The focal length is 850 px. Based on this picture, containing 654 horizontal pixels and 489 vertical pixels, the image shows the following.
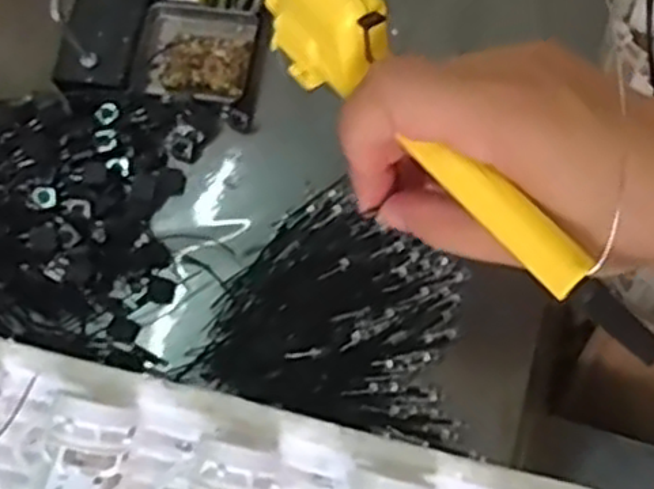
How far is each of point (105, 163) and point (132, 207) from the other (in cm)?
2.7

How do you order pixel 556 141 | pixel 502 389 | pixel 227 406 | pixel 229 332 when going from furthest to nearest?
pixel 502 389, pixel 229 332, pixel 227 406, pixel 556 141

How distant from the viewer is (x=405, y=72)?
25.7 cm

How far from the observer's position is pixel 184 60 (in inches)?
18.48

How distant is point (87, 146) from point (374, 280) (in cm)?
16.4

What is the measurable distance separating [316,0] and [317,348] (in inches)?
7.12

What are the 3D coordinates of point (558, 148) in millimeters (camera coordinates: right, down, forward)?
(72, -30, 258)

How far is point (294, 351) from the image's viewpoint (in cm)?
40.4

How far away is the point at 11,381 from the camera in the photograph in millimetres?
401

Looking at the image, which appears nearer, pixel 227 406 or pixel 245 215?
pixel 227 406

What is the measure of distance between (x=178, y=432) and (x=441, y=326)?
0.13 metres

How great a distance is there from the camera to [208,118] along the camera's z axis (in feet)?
1.51

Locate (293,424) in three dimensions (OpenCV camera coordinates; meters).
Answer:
(-0.014, 0.076, 0.366)

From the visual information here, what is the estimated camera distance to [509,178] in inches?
10.49

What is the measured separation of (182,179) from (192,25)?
0.09m

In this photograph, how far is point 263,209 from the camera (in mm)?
441

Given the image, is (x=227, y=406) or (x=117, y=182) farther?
(x=117, y=182)

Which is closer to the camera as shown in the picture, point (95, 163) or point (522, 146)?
point (522, 146)

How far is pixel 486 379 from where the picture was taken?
1.550ft

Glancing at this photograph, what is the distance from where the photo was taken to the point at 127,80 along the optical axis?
454 millimetres

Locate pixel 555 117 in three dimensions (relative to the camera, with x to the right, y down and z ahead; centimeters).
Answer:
(7.1, -3.9, 25.8)

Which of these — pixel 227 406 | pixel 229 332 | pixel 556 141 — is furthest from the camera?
pixel 229 332

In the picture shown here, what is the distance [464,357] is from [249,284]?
0.437 feet
